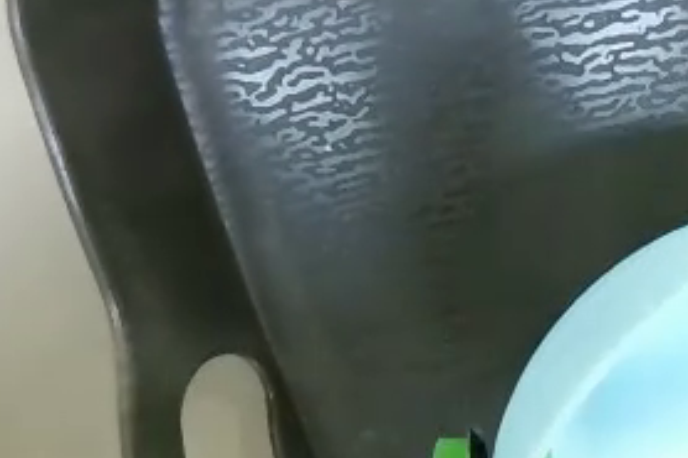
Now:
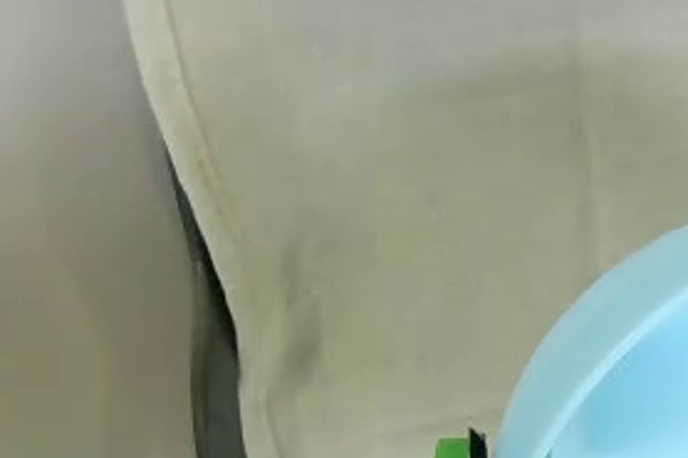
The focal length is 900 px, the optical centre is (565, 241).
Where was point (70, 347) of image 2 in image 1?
[14, 407]
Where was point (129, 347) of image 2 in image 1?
[80, 404]
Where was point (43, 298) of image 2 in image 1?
out of view
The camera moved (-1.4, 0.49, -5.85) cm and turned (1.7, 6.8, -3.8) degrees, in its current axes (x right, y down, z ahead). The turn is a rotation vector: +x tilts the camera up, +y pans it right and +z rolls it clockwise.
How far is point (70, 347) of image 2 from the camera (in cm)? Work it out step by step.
Match in image 1: (14, 407)
Lens distortion: too large to triangulate
Depth by eye ≈ 21.8 cm
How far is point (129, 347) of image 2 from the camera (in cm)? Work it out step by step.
Match in image 1: (80, 404)
Lens distortion: too large to triangulate
Depth by eye ≈ 22.3 cm
